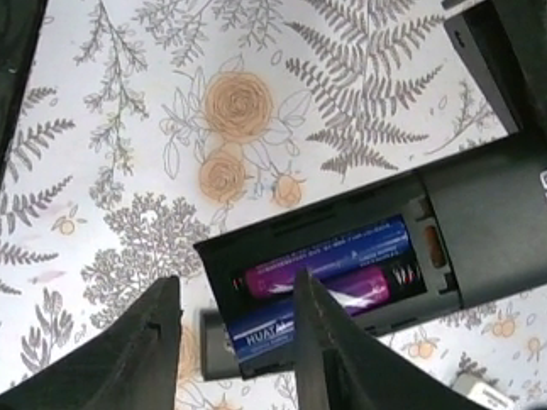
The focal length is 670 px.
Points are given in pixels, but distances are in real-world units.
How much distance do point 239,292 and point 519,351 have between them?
1.082ft

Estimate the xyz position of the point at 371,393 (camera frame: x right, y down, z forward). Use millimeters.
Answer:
(12, 23, 82)

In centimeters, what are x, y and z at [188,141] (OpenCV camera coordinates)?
(-4.8, -3.6, 37.2)

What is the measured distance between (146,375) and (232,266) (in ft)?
0.26

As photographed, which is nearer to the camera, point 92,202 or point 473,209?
point 473,209

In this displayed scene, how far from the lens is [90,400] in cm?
7.8

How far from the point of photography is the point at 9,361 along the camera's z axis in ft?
1.17

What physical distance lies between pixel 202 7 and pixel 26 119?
114 mm

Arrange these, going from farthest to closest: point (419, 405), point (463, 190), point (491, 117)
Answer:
point (491, 117)
point (463, 190)
point (419, 405)

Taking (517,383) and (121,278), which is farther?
(517,383)

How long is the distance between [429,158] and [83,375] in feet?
1.16

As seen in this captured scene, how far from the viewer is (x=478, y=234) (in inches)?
6.60

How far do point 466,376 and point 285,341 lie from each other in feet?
0.97

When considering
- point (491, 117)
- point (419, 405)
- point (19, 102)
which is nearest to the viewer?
point (419, 405)

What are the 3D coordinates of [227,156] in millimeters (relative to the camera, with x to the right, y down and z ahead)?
(-26, -27, 379)

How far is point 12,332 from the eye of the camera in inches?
13.95

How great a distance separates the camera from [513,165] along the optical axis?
16.6 cm

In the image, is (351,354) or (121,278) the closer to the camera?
(351,354)

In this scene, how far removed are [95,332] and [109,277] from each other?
0.106 ft

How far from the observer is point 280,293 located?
0.17 m

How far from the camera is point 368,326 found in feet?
0.57

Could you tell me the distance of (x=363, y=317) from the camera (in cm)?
17.2

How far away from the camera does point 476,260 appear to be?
0.17m
